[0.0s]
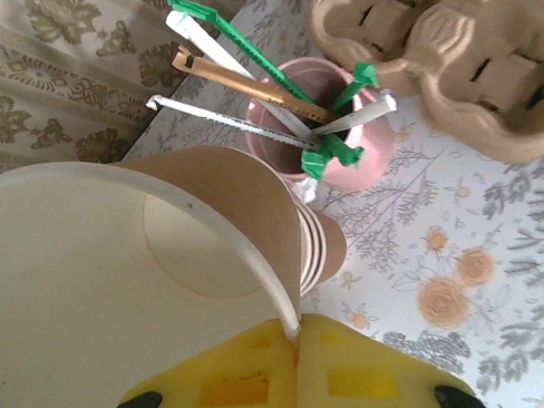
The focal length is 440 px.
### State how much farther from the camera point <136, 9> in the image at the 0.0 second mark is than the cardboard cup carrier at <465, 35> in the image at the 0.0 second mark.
~17.1 cm

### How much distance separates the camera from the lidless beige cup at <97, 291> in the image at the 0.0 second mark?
~14.4 cm

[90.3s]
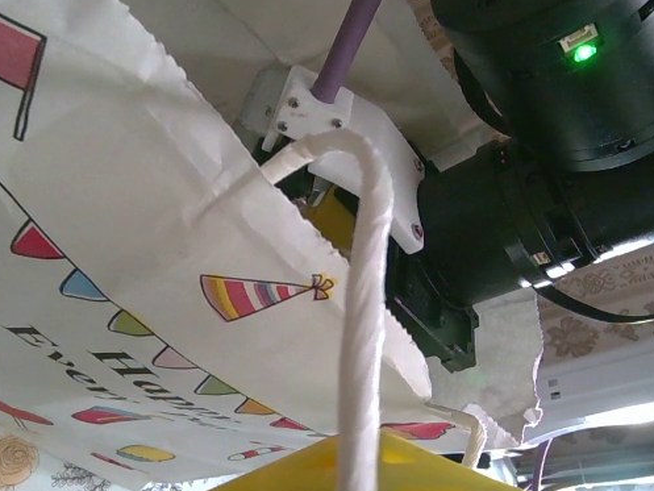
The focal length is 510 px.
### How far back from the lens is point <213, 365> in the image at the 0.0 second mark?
~7.4 cm

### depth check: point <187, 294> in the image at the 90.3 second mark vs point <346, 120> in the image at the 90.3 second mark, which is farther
Point <346, 120> in the image at the 90.3 second mark

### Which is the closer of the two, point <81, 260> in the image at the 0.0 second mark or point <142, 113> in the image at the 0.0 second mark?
Point <81, 260> in the image at the 0.0 second mark

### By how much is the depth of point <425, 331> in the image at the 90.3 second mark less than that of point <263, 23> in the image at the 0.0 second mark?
31.3 cm

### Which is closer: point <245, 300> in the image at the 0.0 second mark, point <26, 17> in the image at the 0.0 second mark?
Point <245, 300> in the image at the 0.0 second mark

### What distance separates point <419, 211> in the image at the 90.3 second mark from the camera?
~20.1 cm

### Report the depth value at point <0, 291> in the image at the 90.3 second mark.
~12.4 cm

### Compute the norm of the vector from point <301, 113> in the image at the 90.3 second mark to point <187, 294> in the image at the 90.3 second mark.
~7.6 cm

